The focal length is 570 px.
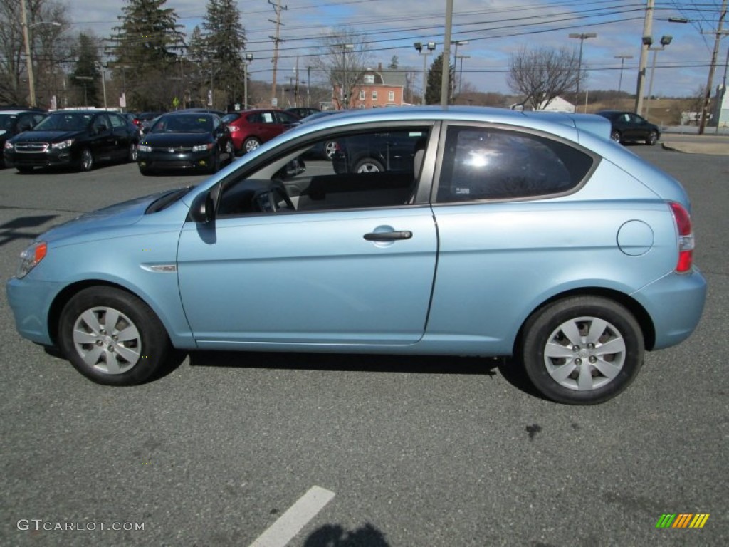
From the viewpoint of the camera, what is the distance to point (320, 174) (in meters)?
4.52

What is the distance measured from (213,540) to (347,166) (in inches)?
123

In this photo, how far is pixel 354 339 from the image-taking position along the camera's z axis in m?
3.38

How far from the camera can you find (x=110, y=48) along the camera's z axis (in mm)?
73000

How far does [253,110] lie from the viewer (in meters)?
19.8

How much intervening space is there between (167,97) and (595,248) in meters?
63.5

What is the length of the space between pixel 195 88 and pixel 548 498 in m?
70.2

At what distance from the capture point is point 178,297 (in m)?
3.38

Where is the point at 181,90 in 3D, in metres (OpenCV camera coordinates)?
(-18.95, -18.87, 58.69)

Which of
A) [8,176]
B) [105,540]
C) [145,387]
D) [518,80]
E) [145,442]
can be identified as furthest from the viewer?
[518,80]

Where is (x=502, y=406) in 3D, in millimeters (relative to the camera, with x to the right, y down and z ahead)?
(820, 786, 3361)

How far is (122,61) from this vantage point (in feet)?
236

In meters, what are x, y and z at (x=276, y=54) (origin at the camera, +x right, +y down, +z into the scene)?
(-7.87, -19.60, 50.84)

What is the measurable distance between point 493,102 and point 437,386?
6345 cm

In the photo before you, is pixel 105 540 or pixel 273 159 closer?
pixel 105 540

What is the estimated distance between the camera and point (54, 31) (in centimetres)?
5584

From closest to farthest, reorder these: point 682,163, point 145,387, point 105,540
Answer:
point 105,540
point 145,387
point 682,163

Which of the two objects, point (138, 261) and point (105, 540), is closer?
point (105, 540)

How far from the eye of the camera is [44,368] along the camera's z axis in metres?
3.81

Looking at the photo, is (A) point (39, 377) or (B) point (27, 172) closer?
(A) point (39, 377)

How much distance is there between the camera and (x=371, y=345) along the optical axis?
134 inches

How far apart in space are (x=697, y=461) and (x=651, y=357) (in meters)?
1.27

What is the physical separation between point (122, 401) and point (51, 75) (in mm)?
68960
